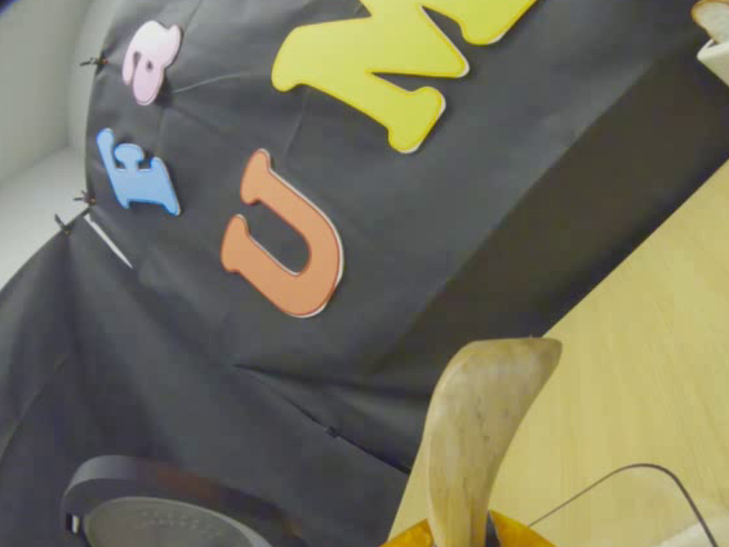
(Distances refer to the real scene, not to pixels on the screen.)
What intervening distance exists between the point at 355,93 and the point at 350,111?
0.110 feet

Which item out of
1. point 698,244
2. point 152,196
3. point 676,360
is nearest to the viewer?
point 676,360

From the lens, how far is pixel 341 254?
2.406 ft

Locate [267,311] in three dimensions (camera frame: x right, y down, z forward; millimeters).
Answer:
(-207, 83, 890)

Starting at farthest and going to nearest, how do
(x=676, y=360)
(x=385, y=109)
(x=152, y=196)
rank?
(x=152, y=196)
(x=385, y=109)
(x=676, y=360)

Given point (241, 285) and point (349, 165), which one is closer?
point (349, 165)

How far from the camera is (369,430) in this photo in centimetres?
96.5

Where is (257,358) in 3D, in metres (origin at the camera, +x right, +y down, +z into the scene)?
(-0.257, 0.211, 0.964)

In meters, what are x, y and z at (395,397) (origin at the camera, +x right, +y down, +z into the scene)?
(0.065, 0.309, 0.901)

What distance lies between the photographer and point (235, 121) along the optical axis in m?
0.68

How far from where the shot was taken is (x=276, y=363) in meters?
0.94

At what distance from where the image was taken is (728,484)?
0.16 meters

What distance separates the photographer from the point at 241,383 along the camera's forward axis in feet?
3.31

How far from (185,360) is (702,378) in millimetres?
1055

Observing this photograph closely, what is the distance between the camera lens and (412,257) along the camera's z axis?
2.218 ft

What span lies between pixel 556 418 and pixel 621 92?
18.85 inches

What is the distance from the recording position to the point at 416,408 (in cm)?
89.4

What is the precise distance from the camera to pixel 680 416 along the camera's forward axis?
0.840 ft

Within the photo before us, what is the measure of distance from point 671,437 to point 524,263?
1.306 feet

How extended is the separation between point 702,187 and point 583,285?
0.843 feet

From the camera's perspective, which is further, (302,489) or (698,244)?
(302,489)

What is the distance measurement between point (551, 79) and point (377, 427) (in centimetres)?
88.4

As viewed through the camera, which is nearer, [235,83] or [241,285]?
[235,83]
